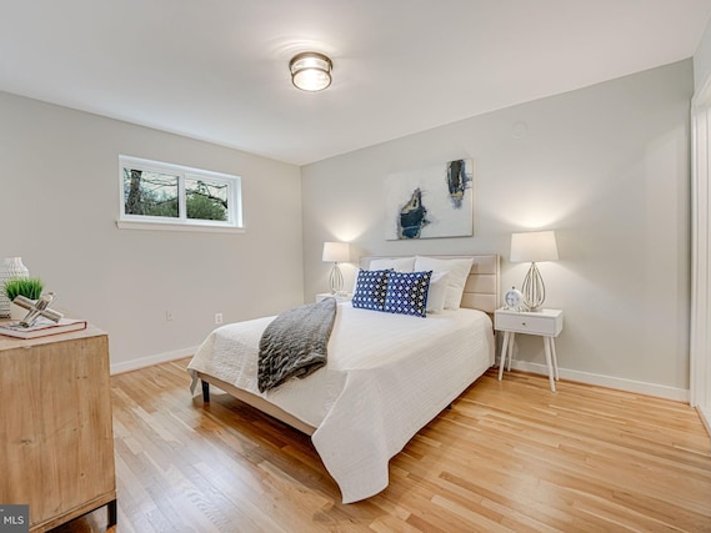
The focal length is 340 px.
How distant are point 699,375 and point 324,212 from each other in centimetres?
383

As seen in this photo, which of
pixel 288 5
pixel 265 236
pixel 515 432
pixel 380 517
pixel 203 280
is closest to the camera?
pixel 380 517

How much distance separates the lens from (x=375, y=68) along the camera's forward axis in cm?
238

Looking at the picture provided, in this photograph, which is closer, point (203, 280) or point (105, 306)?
point (105, 306)

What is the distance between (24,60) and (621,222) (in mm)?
4336

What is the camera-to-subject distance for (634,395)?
8.72 ft

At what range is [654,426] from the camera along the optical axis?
7.19 feet

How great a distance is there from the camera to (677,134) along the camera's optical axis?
249 cm

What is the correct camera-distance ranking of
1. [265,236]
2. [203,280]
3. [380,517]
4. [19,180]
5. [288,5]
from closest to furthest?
1. [380,517]
2. [288,5]
3. [19,180]
4. [203,280]
5. [265,236]

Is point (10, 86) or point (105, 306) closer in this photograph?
point (10, 86)

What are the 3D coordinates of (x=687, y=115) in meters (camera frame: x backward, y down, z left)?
(-2.46, -1.05, -2.30)

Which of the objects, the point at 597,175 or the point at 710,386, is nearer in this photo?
the point at 710,386

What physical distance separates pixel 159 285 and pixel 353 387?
2707 millimetres

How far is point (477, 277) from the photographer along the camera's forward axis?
3254 millimetres

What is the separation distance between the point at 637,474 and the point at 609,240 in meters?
1.71

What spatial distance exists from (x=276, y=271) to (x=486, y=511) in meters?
3.64

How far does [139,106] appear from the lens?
111 inches

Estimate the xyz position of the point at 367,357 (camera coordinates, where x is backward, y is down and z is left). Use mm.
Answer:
(-1784, 476, -62)

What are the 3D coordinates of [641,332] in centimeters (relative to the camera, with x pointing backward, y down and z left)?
(-266, 50, -215)

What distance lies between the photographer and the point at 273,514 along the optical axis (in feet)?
4.74

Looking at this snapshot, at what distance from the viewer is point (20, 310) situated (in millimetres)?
1512

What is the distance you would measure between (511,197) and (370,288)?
1.54m

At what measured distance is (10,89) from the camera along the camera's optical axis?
2468 mm
